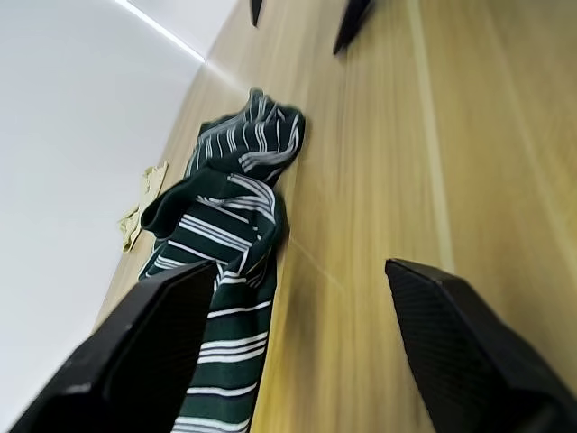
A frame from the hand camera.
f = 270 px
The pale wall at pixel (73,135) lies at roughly 67 cm from the camera.
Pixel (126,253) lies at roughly 66 cm from the camera.
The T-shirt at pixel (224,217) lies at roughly 22 cm from the camera.
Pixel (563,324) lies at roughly 9 cm from the camera.
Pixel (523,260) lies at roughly 10 cm from the camera.
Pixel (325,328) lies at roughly 15 cm from the camera.
